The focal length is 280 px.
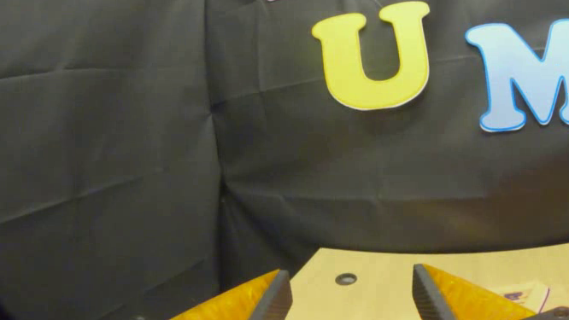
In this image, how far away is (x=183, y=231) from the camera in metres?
0.93

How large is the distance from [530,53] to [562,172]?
0.39 m

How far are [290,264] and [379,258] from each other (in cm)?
39.8

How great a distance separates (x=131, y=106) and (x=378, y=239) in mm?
970

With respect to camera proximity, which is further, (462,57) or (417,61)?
(417,61)

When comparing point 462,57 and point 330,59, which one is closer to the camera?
point 462,57

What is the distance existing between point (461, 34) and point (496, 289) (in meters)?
0.78

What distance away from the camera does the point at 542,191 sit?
1.554 ft

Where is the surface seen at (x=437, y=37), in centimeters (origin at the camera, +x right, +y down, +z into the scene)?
(41.6, -40.2, 61.4)

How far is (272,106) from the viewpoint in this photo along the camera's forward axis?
3.097ft

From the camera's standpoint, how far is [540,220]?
483 mm

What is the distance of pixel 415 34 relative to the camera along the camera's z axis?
648 millimetres

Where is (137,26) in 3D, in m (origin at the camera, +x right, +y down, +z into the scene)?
(-0.652, -0.591, 0.884)

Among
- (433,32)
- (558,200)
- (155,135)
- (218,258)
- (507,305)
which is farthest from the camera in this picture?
(218,258)

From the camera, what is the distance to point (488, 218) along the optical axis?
22.55 inches

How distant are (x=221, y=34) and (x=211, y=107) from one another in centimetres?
38.4

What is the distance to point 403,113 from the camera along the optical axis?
2.258 feet

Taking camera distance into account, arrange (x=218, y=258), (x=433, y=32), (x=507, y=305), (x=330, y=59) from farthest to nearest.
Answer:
(x=218, y=258) > (x=330, y=59) > (x=433, y=32) > (x=507, y=305)

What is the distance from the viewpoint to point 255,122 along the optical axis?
994 millimetres

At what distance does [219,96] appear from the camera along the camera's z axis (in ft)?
3.64

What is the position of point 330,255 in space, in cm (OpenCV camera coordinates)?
(13.1, 34.6, 81.2)

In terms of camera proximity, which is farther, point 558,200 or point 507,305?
point 558,200

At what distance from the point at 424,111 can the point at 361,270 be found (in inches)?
21.10
